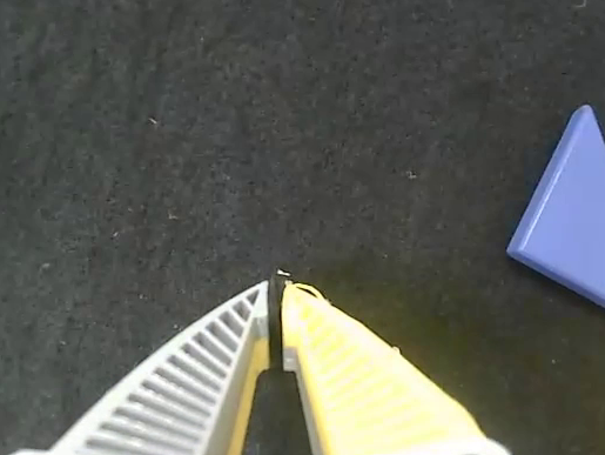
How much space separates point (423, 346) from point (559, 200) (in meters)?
0.06

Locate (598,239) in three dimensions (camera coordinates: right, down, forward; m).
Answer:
(0.081, 0.003, 0.147)

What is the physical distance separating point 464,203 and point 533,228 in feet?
0.06

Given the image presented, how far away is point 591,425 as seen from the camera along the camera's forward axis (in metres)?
0.15

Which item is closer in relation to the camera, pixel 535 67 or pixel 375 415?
pixel 375 415

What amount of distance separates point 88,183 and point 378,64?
0.293ft

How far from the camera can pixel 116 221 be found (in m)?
0.15

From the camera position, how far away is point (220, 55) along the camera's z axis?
0.505ft

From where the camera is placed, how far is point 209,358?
10.0 cm

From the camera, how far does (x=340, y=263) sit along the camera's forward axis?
0.486 ft

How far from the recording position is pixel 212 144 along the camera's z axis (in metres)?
0.15

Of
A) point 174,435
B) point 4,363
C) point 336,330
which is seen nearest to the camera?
point 174,435

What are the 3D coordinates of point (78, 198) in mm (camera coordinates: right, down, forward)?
(-62, -8, 148)

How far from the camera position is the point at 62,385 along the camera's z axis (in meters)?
0.14

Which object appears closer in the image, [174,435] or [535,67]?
[174,435]

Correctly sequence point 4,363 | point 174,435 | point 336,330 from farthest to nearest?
point 4,363 → point 336,330 → point 174,435

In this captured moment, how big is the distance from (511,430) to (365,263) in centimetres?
5.9

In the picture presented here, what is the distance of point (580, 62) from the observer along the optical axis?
158 millimetres

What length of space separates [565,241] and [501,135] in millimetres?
35

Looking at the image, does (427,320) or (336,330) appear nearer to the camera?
(336,330)

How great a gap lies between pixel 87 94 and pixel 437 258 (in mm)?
109

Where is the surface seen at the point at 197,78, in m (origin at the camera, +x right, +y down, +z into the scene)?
(-0.030, -0.043, 0.153)

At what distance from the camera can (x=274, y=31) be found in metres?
0.16
